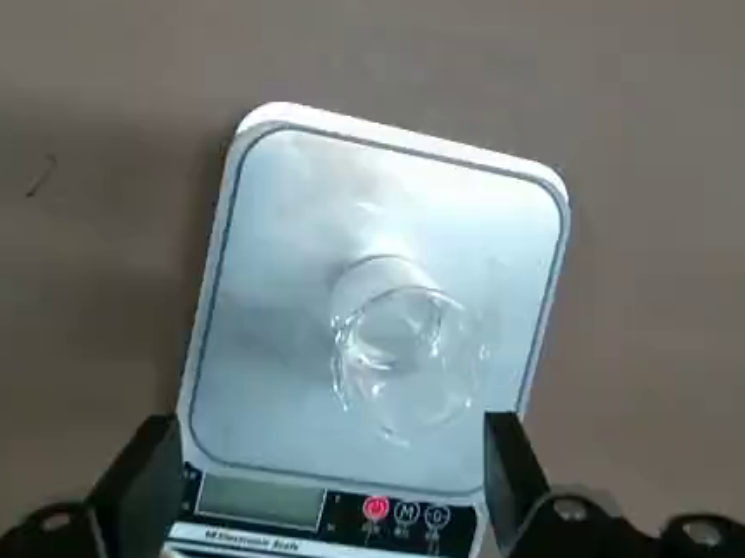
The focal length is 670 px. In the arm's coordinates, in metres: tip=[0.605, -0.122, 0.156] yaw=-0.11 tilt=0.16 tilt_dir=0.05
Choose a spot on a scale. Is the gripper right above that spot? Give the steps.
Scale: pixel (381, 273)
Spot straight below the gripper: (310, 307)
Offset right in the image ~ 0.028 m
Offset up in the image ~ 0.013 m
Image right, in the arm's axes = (cos(yaw), sin(yaw)) = (cos(-0.11), sin(-0.11)) = (0.994, -0.110)
Image up, in the arm's axes = (-sin(yaw), cos(yaw)) = (0.110, 0.994)
Move = offset right * image right + offset up * image up = 0.028 * (0.994, -0.110) + 0.013 * (0.110, 0.994) = (0.029, 0.010) m
Target = tip + move = (0.605, -0.122) + (0.029, 0.010) = (0.634, -0.112) m
Length of the move = sqrt(0.029**2 + 0.010**2) = 0.031 m
Lined up (within 0.02 m)? 0.031 >= 0.02, so no
